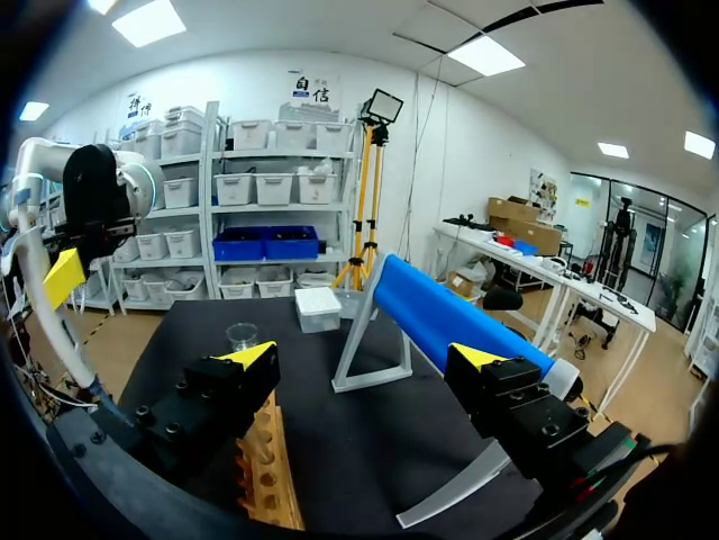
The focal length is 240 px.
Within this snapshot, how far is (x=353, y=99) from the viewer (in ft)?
6.65

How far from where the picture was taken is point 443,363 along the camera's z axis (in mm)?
201

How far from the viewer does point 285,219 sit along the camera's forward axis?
87.51 inches

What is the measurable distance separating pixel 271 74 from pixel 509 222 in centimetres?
334.2

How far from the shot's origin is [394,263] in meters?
0.32

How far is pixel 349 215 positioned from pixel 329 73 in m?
1.59

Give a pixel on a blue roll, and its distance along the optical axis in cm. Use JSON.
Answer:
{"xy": [449, 316], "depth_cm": 21.0}

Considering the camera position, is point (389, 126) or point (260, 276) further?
point (389, 126)

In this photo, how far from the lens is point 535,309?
2.31 m

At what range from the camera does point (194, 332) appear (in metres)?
0.49

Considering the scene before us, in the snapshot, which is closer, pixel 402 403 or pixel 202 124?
pixel 402 403

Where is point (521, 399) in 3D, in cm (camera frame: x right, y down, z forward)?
(5.7, 4.9, 6.0)

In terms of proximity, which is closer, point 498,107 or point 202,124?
point 202,124

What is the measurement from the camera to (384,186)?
2436 mm

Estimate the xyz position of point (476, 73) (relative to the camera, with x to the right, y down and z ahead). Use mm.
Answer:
(1283, -2158, 1821)

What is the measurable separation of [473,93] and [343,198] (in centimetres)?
239.7

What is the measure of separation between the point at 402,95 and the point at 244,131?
1.78 m

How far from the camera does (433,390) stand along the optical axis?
0.41 meters
